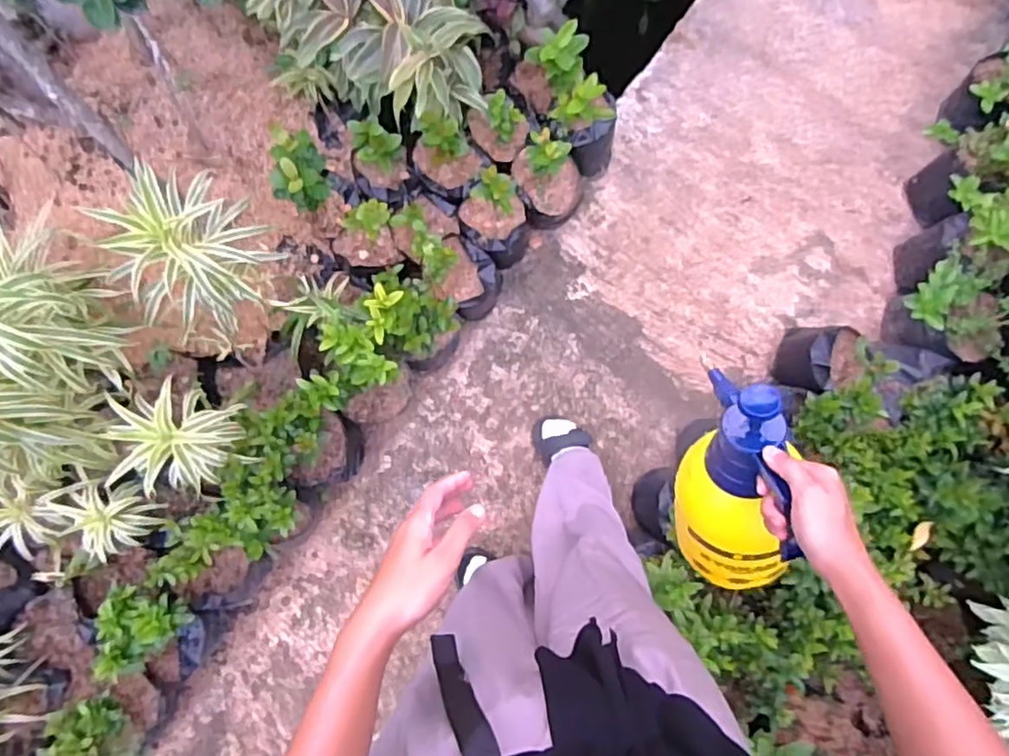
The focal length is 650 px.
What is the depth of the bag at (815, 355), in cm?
126.0
